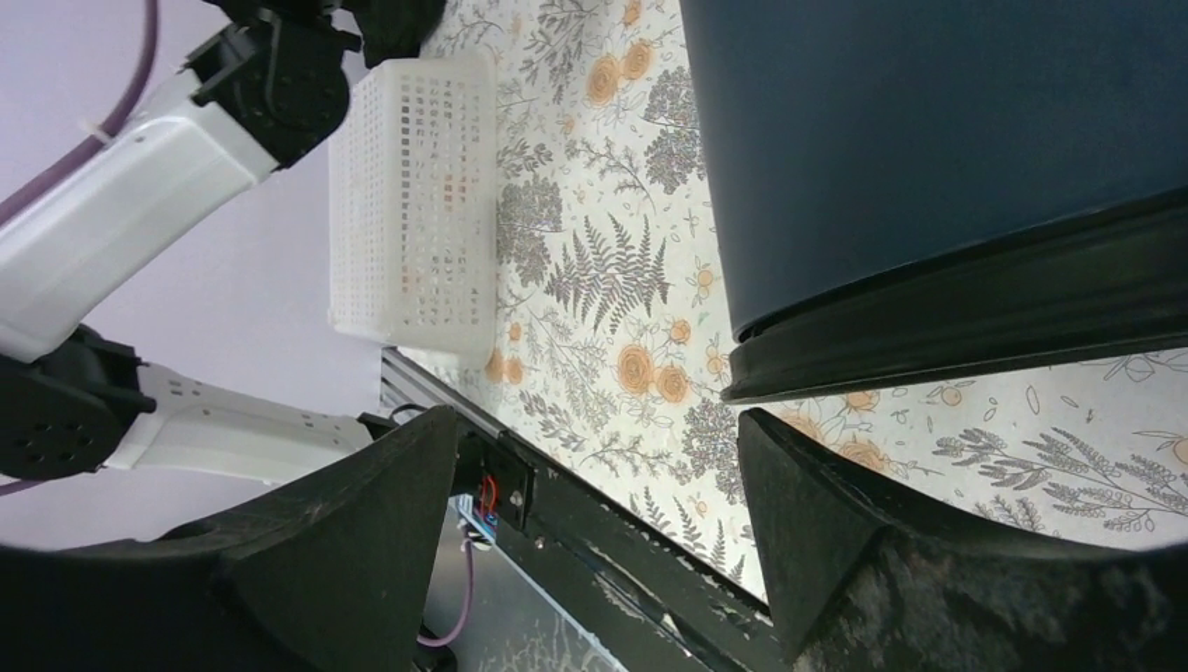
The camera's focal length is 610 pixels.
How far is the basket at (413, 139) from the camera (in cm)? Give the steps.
True size ~ 28.3 cm
Edge pixels: (412, 59), (412, 347)
Size in the image = 347 - 59 = 288 px
Distance = focal length * true size / size in the image = 610 * 28.3 / 288 = 59.9 cm
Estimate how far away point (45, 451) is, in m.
0.35
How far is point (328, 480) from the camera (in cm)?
9.5
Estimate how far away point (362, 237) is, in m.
0.65
